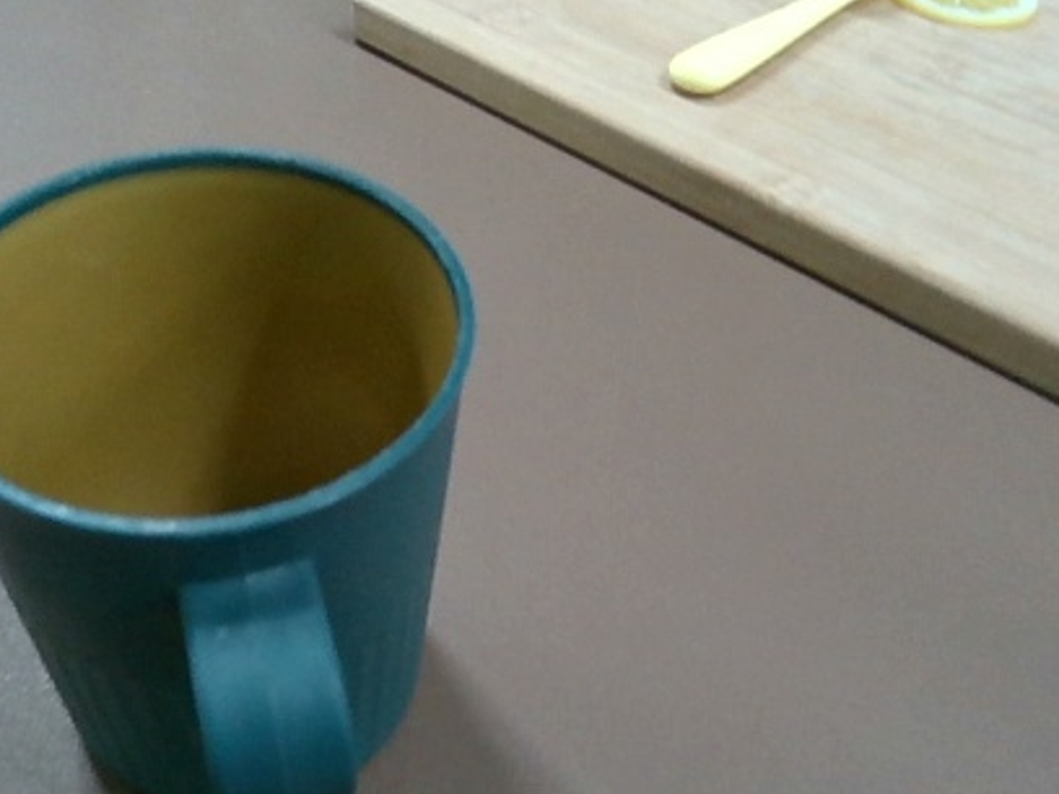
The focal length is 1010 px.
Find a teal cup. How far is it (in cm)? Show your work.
Pixel: (185, 361)
Edges: (96, 167), (391, 733)
Apparent size = √((391 - 96)² + (733 - 167)²) = 638 px
True size ≈ 11.6 cm
Distance = focal length · true size / apparent size = 1010 · 11.6 / 638 = 18.4 cm
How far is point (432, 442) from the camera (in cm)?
13.4
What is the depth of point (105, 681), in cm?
15.4
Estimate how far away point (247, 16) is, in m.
0.40
